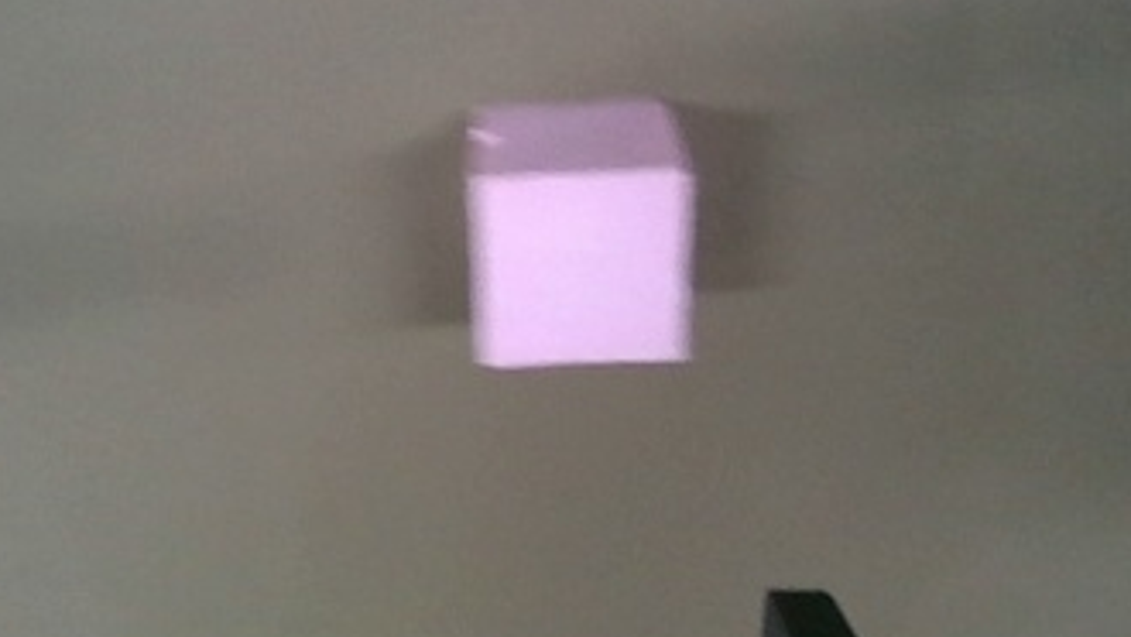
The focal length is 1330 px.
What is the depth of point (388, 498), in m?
0.487
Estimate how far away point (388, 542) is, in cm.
49.4
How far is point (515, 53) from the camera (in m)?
0.422
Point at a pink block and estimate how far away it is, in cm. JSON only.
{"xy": [584, 231], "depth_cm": 37.7}
